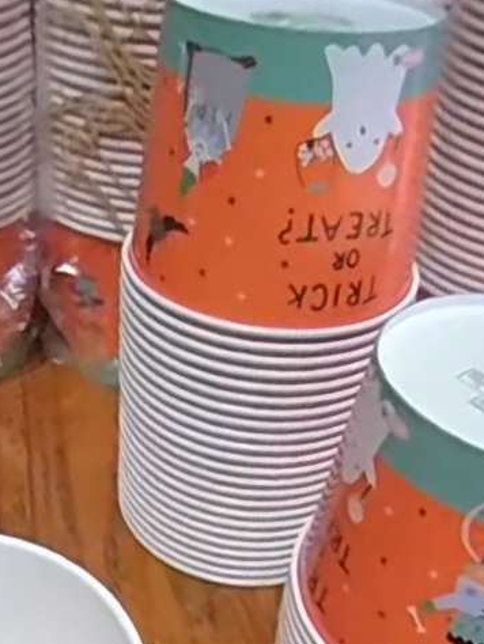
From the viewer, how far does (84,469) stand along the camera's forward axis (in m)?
0.570

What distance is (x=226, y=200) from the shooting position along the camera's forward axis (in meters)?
0.396

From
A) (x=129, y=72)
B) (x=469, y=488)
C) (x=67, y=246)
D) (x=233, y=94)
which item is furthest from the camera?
(x=67, y=246)

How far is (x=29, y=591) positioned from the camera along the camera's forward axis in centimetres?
32.4

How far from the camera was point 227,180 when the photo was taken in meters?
0.393

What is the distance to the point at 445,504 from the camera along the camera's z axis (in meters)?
0.317

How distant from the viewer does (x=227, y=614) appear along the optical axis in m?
0.478

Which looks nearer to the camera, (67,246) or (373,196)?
(373,196)

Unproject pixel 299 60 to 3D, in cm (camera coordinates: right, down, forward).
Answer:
(2.3, -10.7, 36.9)

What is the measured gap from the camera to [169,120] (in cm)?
40.6

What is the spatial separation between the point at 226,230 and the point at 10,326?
0.903ft

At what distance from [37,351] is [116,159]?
19.6 cm

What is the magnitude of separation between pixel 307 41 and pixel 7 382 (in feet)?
1.261

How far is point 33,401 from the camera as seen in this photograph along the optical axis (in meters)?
0.631

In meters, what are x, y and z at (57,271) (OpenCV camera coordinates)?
(-0.132, -0.036, 0.605)

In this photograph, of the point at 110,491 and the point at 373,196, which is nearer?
the point at 373,196

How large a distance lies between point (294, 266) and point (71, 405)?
28.9 centimetres

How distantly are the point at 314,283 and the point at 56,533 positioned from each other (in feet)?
0.777

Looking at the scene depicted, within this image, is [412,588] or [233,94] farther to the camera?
[233,94]

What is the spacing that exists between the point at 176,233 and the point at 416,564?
0.193 metres

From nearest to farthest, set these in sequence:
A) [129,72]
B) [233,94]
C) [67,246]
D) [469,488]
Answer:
[469,488]
[233,94]
[129,72]
[67,246]

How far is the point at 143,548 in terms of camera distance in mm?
514

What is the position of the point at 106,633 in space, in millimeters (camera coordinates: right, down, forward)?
(-52, 120, 310)
